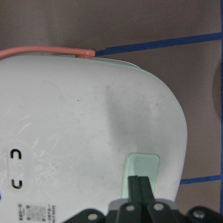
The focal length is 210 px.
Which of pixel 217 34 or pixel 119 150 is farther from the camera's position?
pixel 217 34

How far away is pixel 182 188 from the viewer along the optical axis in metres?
0.377

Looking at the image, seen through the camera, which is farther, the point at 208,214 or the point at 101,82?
the point at 101,82

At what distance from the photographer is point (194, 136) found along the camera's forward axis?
0.347 m

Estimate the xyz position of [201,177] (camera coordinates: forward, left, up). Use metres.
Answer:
(0.369, -0.159, -0.116)

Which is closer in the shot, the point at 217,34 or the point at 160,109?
the point at 160,109

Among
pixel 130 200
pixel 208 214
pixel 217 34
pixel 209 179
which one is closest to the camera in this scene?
pixel 208 214

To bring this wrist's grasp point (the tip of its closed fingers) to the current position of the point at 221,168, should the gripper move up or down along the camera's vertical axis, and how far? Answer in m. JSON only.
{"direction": "down", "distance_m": 0.041}

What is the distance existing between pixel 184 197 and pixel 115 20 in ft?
1.052

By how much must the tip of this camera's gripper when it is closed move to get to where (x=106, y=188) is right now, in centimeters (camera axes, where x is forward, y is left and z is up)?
(0.8, 2.4, -0.1)

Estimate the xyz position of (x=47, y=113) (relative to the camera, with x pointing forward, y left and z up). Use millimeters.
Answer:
(152, 44, -1)

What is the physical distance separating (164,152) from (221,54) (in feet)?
0.737

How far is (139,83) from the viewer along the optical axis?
15.3 cm

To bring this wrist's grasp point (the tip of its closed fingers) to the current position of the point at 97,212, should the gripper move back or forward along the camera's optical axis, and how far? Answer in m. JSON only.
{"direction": "back", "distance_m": 0.051}

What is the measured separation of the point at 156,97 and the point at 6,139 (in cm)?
11.2

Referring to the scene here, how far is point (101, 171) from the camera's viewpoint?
163mm

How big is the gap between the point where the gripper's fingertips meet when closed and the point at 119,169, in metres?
0.021

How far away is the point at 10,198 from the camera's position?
0.172 m

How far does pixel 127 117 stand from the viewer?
152 millimetres

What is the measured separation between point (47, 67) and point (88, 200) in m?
0.106

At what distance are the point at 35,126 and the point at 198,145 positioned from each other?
283 millimetres

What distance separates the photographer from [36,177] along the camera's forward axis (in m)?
0.166

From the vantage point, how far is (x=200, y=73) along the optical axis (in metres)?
0.318

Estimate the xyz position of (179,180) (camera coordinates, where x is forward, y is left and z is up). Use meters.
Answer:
(0.175, -0.056, -0.057)

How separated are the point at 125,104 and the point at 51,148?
0.063m

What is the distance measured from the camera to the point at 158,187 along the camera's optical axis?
6.64 inches

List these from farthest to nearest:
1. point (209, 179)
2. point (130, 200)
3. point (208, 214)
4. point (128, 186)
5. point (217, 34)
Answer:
point (209, 179) → point (217, 34) → point (128, 186) → point (130, 200) → point (208, 214)
